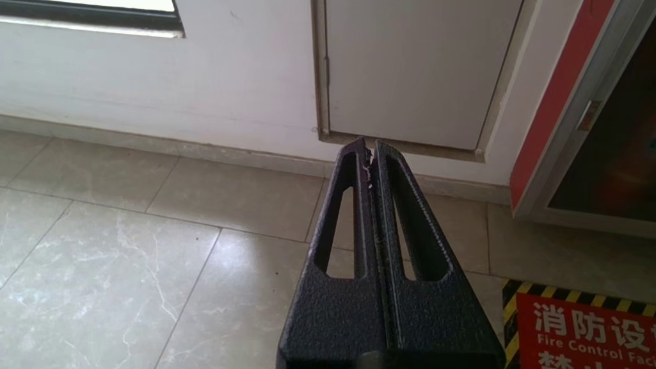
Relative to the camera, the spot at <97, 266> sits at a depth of 52.4 inches.
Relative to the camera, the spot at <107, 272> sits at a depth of 51.8 inches.
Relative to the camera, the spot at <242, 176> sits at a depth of 61.3 inches.
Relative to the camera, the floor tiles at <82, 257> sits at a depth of 53.2 inches.
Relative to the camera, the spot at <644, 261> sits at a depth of 50.7 inches.
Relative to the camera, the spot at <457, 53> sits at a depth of 44.6 inches.
